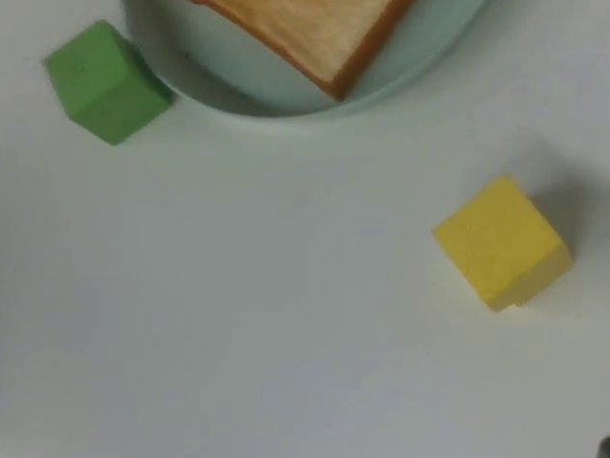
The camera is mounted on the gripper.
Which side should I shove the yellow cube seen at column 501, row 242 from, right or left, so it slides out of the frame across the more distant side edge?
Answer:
Right.
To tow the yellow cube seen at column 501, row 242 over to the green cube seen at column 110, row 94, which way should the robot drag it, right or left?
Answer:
Left.
